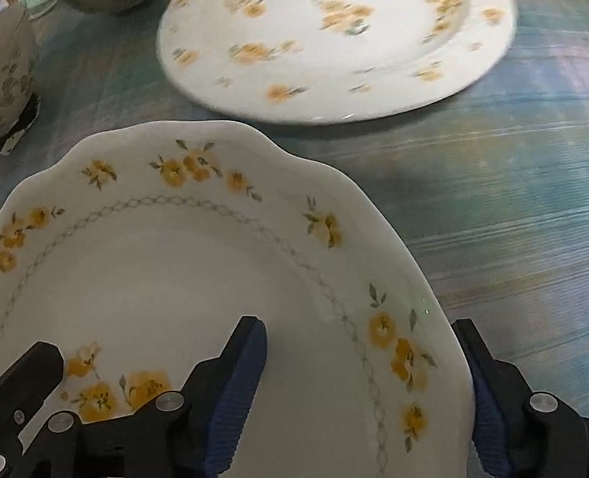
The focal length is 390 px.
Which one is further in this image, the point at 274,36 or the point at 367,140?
the point at 274,36

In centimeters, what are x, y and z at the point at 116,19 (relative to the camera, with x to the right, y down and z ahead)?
(-15.9, -18.0, 26.6)

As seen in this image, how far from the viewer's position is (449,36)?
16.2 centimetres

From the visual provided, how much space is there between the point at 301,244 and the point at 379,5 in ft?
0.579

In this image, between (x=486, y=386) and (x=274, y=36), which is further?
(x=274, y=36)

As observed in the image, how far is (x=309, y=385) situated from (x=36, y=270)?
0.417 ft

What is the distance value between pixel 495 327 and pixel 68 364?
0.180 m

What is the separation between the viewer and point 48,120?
0.237 meters

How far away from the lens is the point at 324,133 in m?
0.188

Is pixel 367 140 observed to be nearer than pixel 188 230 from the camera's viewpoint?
No

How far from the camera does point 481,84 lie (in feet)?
0.602

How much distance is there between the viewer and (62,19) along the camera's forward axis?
0.293 m

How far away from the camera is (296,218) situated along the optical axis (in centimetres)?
12.1

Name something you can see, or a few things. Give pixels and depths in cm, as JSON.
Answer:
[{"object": "larger yellow-flowered plate", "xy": [339, 12], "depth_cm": 21.1}, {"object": "green plaid cloth", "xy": [576, 187], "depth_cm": 15.5}]

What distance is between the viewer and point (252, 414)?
0.118 meters

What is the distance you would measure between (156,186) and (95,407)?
0.299ft

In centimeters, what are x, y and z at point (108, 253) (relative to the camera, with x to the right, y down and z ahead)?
(-7.7, 0.6, 14.6)

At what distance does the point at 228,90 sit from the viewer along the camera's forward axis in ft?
0.543
